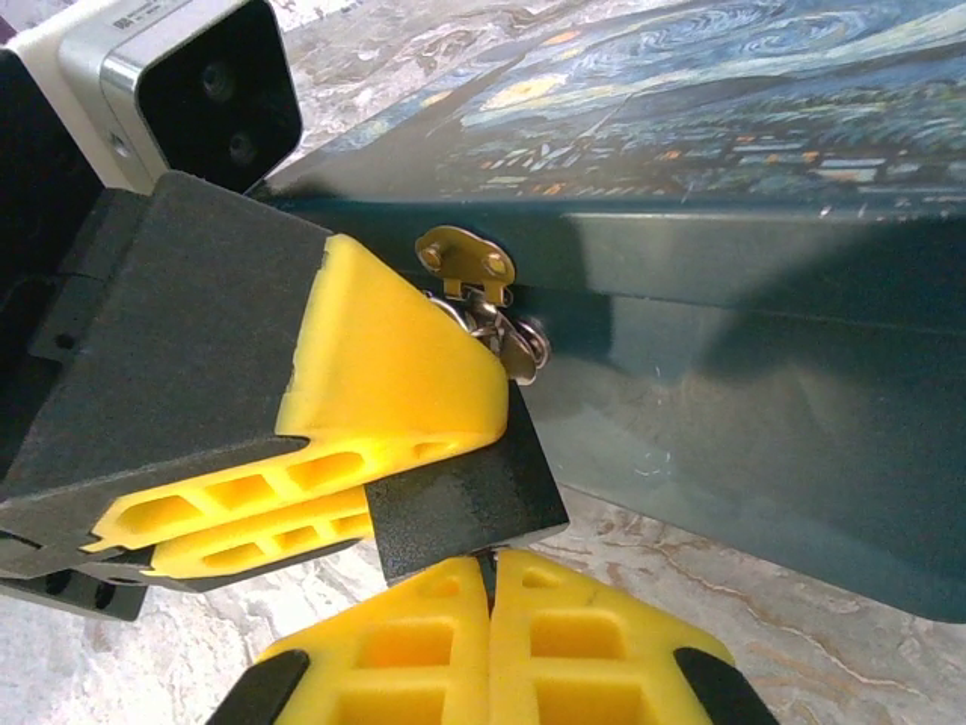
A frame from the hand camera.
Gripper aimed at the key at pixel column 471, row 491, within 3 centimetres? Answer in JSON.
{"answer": true}
